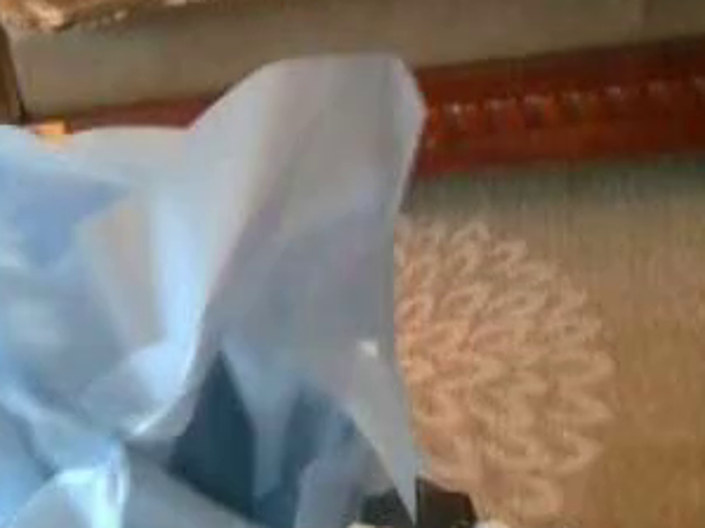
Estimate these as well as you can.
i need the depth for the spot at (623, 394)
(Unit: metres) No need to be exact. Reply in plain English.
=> Measured from the camera, the spot at (623, 394) is 0.65 metres away.
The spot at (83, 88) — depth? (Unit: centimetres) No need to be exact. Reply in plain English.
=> Measured from the camera, the spot at (83, 88) is 83 centimetres away.
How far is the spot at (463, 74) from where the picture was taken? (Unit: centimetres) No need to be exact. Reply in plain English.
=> Seen from the camera, the spot at (463, 74) lies at a depth of 76 centimetres.
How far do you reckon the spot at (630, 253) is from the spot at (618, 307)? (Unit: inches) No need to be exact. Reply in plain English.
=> The distance separating the spot at (630, 253) and the spot at (618, 307) is roughly 3 inches.
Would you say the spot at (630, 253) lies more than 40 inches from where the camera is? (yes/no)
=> No
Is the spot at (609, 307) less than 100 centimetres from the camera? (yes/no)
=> Yes
